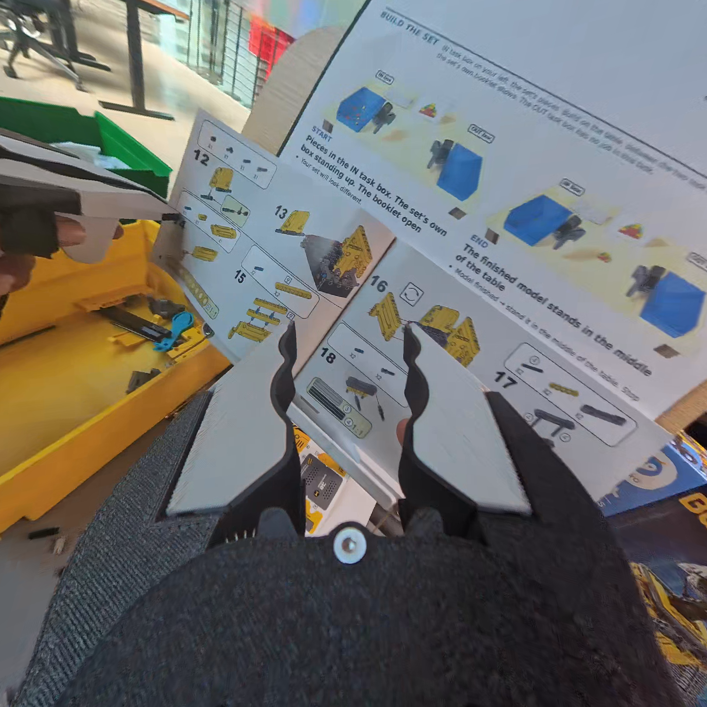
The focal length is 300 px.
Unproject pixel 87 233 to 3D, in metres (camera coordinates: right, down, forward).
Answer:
(-0.187, -0.085, 0.209)

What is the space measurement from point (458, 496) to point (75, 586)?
0.071m

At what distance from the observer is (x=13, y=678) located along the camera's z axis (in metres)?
0.190

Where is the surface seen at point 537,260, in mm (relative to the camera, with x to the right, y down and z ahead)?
(107, -54, 172)

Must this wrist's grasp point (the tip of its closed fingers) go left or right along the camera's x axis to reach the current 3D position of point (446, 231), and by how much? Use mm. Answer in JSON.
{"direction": "right", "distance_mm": 58}

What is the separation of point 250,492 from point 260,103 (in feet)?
0.853

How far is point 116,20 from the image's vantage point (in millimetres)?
3651

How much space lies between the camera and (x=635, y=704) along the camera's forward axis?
37mm

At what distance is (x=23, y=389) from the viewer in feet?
0.968

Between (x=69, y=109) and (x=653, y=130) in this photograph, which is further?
(x=69, y=109)

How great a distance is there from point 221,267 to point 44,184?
0.331ft

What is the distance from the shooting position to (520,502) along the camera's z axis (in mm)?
62

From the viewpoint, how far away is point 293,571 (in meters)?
0.048

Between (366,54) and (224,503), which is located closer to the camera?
(224,503)

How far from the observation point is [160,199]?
0.750 ft

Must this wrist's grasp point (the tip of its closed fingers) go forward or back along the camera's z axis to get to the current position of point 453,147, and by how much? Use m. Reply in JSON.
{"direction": "forward", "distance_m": 0.026}

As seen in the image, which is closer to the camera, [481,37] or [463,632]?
[463,632]

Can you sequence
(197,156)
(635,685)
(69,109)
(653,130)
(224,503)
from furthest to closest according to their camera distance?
1. (69,109)
2. (197,156)
3. (653,130)
4. (224,503)
5. (635,685)

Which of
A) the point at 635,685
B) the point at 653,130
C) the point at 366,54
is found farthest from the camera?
the point at 366,54

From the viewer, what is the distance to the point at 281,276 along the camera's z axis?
19.9 cm

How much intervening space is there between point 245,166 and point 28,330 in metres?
0.331

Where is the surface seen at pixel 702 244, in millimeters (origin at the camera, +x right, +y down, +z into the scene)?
(179, -56, 152)

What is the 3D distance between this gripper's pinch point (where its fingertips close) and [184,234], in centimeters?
17.5

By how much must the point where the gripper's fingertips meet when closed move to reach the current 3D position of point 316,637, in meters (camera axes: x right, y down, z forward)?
(-0.005, 0.054, -0.111)

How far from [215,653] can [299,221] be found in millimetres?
199

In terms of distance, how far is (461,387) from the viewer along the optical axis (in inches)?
3.70

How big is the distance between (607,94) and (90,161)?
673 millimetres
